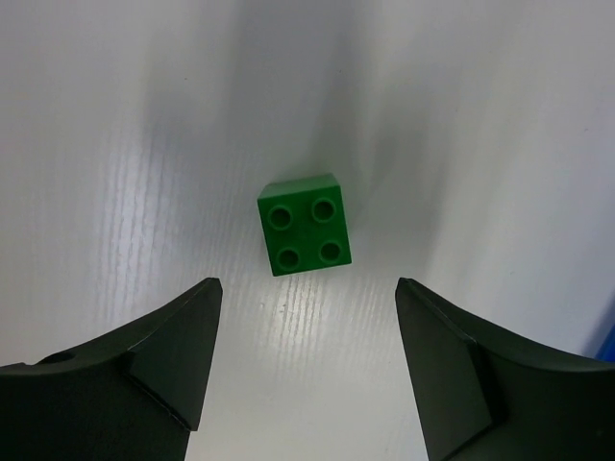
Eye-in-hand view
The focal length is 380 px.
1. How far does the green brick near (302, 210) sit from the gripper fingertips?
I estimate 3.2 centimetres.
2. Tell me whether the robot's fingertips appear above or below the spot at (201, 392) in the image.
In the image, the robot's fingertips are above the spot at (201, 392).
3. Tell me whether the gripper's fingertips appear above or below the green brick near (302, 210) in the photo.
The gripper's fingertips appear below the green brick near (302, 210) in the photo.
